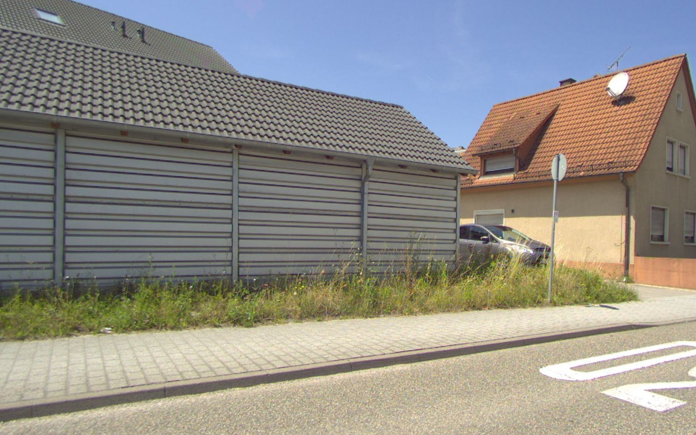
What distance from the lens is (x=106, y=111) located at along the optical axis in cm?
741

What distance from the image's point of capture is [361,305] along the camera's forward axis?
805 centimetres

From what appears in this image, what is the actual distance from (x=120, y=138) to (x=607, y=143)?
1769cm

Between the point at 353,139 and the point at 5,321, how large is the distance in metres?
6.66

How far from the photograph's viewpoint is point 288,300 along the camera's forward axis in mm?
7717

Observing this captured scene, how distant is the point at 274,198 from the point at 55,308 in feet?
13.0

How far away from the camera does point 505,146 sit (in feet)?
68.9

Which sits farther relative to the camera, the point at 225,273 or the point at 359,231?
the point at 359,231

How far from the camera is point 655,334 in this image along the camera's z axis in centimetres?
753

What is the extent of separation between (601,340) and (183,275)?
6968 mm

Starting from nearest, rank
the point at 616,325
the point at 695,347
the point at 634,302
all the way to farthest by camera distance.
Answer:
the point at 695,347
the point at 616,325
the point at 634,302

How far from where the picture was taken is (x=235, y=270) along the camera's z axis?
332 inches

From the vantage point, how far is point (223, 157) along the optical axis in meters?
8.37

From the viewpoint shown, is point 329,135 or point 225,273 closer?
point 225,273

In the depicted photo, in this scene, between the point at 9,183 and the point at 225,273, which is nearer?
the point at 9,183

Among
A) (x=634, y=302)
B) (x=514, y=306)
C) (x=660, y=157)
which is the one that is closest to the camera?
(x=514, y=306)

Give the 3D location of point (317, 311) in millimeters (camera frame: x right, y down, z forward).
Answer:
(-518, 1529, 7676)

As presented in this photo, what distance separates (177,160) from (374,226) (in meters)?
4.16

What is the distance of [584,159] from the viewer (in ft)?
60.3

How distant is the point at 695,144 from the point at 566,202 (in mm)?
7423

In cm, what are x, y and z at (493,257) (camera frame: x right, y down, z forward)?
(332, 89, 1037)

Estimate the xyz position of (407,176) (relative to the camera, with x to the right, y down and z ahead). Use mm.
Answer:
(1360, -892, 10409)

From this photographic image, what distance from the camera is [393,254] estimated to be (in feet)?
33.0
